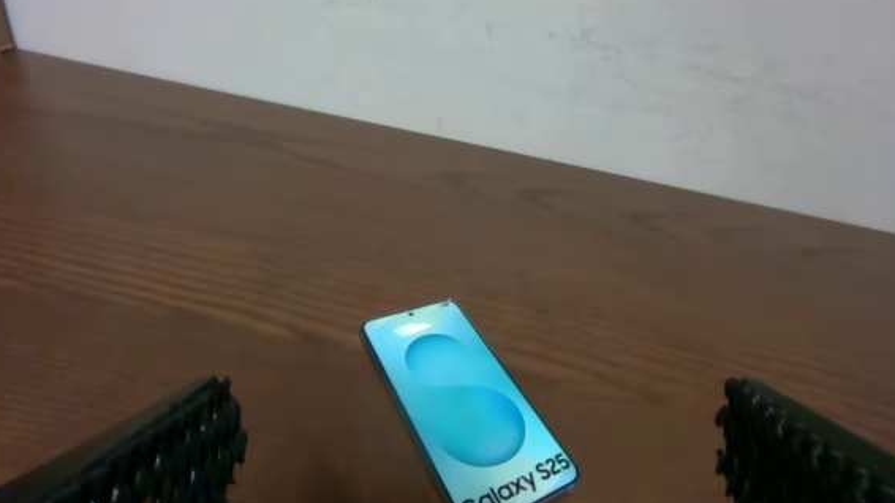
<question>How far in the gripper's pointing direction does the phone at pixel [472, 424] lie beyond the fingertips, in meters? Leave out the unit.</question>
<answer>0.129</answer>
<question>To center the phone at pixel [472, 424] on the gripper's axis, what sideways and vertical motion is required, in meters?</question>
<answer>0.009 left / 0.144 down</answer>
